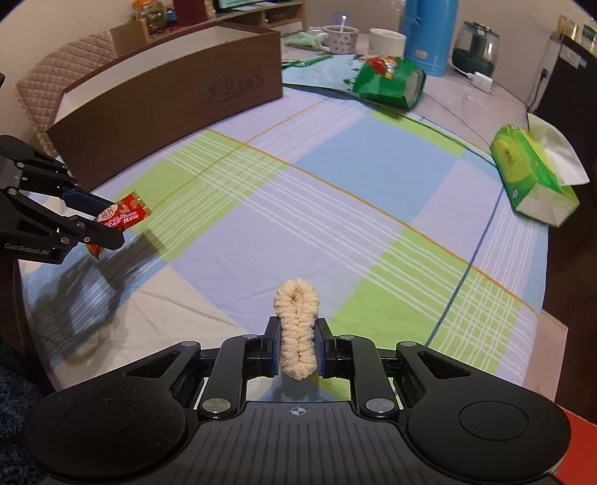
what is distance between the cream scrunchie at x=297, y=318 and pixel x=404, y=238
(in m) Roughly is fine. I get 0.16 meters.
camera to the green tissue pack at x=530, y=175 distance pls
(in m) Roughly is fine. It's roughly 0.23 meters from the lens.
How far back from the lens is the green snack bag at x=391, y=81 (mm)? 335 millimeters.
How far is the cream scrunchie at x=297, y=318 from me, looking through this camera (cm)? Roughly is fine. Somewhere near 14 centimeters.
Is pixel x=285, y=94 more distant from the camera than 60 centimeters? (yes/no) No.
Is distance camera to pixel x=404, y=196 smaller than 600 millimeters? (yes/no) Yes.
